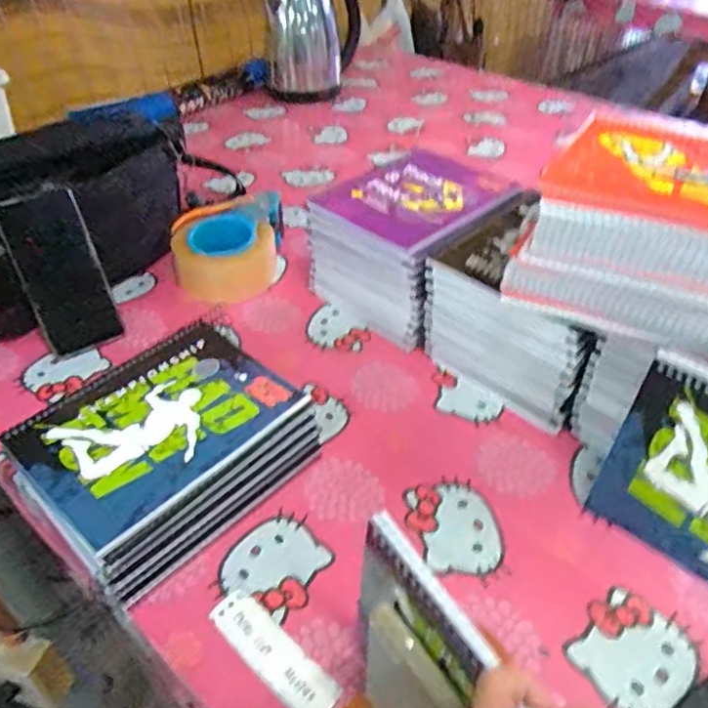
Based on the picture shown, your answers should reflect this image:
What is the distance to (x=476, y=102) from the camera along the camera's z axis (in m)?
1.202

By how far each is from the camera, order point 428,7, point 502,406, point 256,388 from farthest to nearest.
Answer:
point 428,7 → point 502,406 → point 256,388

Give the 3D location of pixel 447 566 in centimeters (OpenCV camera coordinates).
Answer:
(7.1, 16.2, 47.1)

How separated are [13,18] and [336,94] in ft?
1.898

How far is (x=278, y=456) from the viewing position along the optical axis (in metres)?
0.502

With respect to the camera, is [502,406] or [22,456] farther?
[502,406]

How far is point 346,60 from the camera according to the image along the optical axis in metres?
1.265

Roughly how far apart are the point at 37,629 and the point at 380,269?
0.653 meters

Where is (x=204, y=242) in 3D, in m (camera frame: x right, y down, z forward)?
(-0.178, -0.133, 0.729)

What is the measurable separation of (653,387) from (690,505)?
0.300 feet

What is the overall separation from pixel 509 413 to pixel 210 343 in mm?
291

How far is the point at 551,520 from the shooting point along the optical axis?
50.4cm

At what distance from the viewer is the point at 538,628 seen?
43.8 cm

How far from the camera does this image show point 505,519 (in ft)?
1.647

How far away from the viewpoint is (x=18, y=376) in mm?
640

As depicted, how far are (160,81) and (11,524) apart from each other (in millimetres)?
1008

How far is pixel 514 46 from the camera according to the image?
213.5 centimetres

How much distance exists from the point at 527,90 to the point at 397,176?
721 millimetres

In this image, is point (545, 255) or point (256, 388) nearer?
point (545, 255)

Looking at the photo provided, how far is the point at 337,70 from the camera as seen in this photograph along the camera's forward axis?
125.0 cm

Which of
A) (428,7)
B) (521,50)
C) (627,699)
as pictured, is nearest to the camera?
(627,699)

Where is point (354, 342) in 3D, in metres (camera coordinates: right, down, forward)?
(0.001, -0.013, 0.670)

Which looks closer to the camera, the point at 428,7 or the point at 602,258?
the point at 602,258
